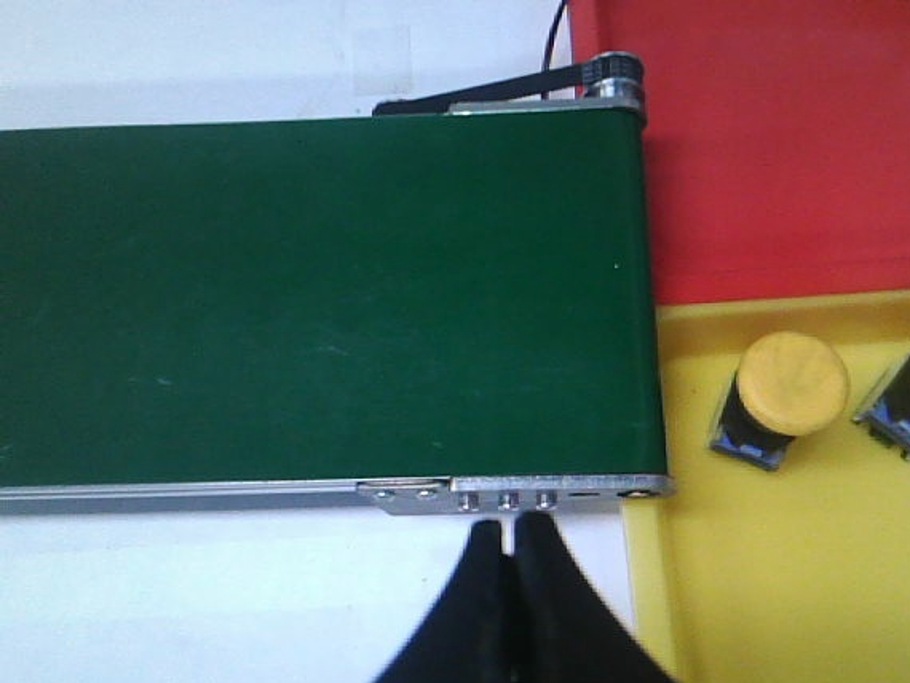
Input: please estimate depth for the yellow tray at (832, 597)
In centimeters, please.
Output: 32.5
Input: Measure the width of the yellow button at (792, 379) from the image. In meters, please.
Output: 0.037
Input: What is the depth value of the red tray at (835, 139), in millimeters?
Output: 391
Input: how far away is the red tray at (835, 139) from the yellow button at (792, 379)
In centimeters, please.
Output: 17.5
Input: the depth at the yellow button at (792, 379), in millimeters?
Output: 275
